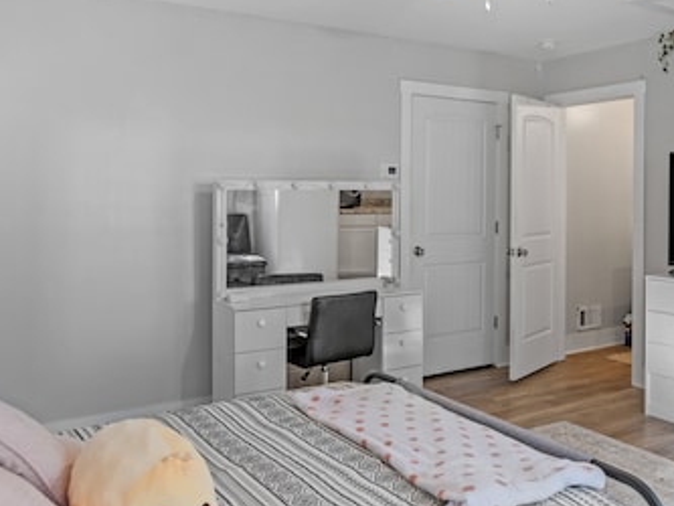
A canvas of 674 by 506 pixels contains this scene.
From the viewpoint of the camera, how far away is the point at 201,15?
4151 millimetres

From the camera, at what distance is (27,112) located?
3742mm

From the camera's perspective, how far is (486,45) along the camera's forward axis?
4.97 m

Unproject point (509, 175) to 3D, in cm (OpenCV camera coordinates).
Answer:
(136, -62, 537)

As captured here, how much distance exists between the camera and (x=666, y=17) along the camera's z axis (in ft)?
13.3

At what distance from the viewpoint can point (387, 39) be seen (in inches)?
189

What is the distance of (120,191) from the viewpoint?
13.2ft

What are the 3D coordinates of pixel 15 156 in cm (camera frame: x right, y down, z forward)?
(-166, -51, 374)

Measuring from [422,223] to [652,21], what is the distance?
2052 mm

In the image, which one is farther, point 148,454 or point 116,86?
point 116,86

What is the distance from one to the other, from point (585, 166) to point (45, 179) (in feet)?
14.5

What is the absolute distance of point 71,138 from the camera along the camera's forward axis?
3.86 m

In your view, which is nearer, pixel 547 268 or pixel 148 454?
pixel 148 454

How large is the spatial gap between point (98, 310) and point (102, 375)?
365mm

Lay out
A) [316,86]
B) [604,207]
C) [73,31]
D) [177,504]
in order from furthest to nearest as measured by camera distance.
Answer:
[604,207], [316,86], [73,31], [177,504]

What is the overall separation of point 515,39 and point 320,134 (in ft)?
5.08

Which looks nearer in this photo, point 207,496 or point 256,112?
point 207,496

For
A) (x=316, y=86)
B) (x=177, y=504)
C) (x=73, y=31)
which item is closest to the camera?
(x=177, y=504)

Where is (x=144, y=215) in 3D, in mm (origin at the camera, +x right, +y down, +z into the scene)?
(-1091, -225, 4089)

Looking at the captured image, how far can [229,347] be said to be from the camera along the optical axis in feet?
13.1

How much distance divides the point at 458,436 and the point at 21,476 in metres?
1.13

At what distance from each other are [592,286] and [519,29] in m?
2.67

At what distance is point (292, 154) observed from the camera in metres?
4.53
